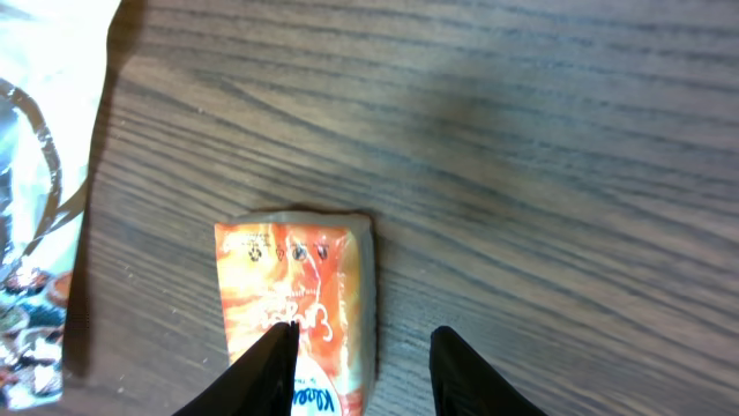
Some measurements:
<question>How far does the hand need to go straight ahead to be even with the packet at (293, 255)?</question>
<answer>3.2 cm</answer>
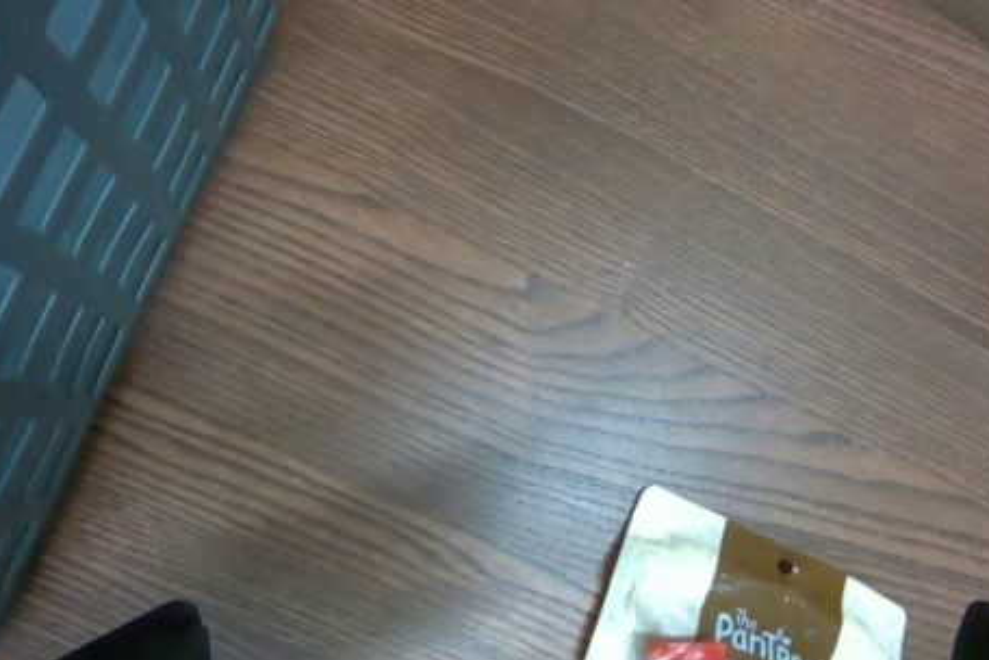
<question>How far does the hand need to go straight ahead to be even with the packet at (708, 582)?</question>
<answer>18.2 cm</answer>
